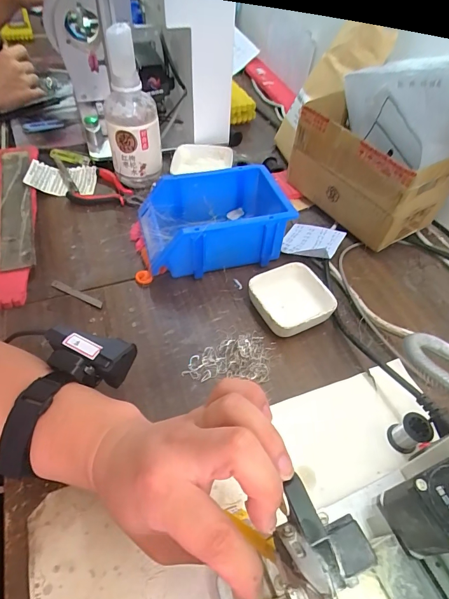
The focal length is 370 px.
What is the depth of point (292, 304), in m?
0.419
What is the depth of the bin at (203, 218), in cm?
48.2
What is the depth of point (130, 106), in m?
0.494
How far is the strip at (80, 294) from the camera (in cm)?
44.1
